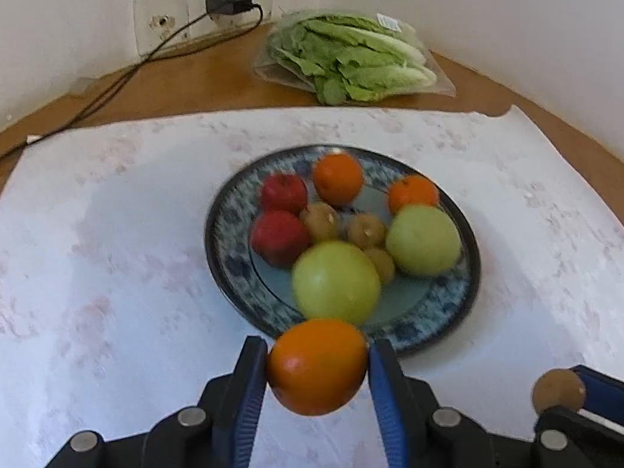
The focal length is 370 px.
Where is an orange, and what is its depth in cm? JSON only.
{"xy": [316, 367], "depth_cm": 10.8}
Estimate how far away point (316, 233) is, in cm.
21.1
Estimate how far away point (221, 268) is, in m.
0.20
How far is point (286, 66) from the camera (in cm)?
34.8
